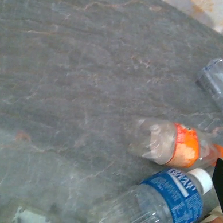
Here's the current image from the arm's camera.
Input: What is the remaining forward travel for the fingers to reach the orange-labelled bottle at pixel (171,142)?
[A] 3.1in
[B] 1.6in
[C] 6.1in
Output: [C]
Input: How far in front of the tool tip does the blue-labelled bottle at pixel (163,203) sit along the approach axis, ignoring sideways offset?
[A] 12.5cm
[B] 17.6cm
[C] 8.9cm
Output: [C]
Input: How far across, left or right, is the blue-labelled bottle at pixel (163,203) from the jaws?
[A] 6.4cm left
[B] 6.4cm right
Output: [B]
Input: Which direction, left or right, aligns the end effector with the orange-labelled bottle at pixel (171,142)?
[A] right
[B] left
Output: [A]
